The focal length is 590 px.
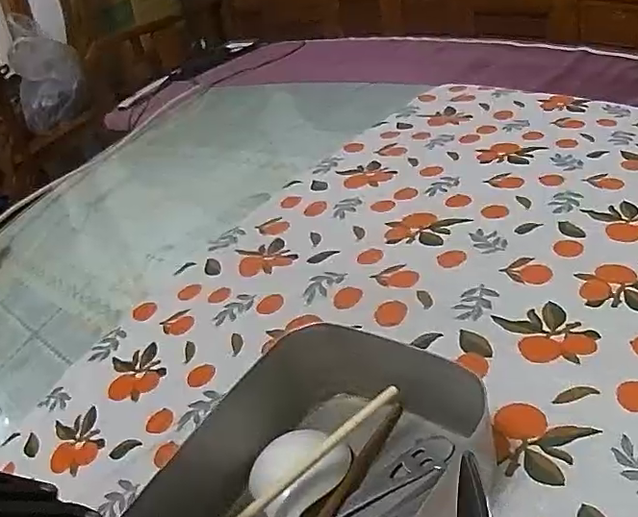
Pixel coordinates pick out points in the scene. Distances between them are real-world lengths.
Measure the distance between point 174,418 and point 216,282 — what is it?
0.142 m

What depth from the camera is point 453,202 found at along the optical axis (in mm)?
478

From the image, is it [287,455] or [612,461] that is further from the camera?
[287,455]

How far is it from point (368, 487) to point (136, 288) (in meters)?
0.333

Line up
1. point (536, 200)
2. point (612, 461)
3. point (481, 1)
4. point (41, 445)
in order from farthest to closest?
point (481, 1) > point (536, 200) > point (41, 445) > point (612, 461)

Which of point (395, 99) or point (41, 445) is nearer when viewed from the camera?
point (41, 445)

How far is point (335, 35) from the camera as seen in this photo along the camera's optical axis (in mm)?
1675

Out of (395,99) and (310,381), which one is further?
(395,99)

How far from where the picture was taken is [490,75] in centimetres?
106.7

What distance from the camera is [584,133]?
1.759 feet

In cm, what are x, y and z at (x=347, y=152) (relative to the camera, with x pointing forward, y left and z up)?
(62.1, -2.6, 11.2)

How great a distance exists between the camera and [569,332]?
0.323 meters

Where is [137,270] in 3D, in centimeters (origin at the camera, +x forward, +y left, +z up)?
(56.2, 17.8, -0.4)

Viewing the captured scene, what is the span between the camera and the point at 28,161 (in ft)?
5.512

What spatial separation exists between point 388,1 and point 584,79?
0.719 metres

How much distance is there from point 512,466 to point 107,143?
1.738m

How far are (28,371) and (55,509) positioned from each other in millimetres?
322

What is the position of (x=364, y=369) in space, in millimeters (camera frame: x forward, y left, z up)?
(308, -24, -58)

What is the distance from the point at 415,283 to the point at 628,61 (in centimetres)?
89.9

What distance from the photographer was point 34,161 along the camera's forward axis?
68.28 inches

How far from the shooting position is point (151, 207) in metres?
0.683

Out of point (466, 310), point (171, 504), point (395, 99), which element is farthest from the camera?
point (395, 99)

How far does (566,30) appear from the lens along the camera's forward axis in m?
1.181
